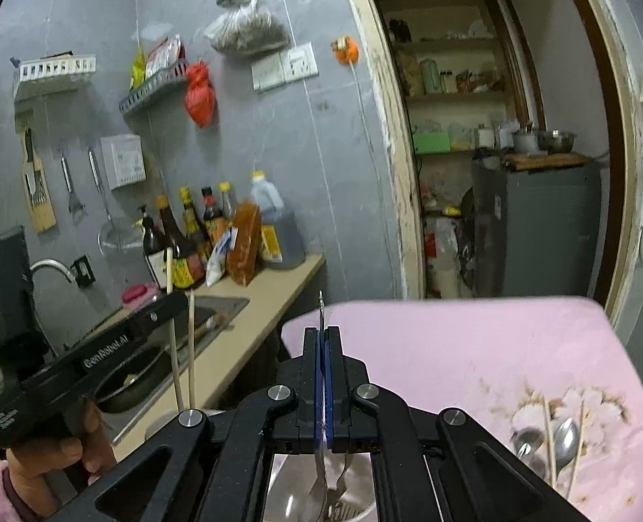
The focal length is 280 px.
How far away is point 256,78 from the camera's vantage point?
23.47 inches

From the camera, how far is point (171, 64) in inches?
22.24

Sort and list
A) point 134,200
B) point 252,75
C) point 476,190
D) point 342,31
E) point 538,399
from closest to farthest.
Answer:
point 538,399, point 342,31, point 252,75, point 134,200, point 476,190

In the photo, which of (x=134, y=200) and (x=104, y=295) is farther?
(x=134, y=200)

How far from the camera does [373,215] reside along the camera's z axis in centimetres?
67.8

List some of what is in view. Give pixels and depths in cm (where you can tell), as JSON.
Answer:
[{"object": "pink cloth", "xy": [474, 348], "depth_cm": 33.5}, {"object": "pale round container", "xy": [276, 482], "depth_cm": 14.3}, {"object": "metal spoon", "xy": [316, 491]}]

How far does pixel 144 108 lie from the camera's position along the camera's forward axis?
70.3 centimetres

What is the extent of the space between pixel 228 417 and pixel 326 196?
0.660 metres

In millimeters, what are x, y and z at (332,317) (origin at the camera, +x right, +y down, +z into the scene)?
(16, 87, 427)

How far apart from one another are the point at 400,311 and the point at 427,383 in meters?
0.125

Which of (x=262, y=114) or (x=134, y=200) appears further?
(x=134, y=200)

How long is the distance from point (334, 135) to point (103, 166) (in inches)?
26.78

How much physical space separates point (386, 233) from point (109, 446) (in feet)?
2.210

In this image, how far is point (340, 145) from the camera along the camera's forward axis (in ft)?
2.057

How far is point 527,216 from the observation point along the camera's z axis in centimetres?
83.0

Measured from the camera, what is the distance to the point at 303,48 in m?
0.534

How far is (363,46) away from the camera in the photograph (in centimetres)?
50.4

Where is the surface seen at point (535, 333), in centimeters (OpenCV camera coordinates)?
(31.2, 10.4, 31.5)
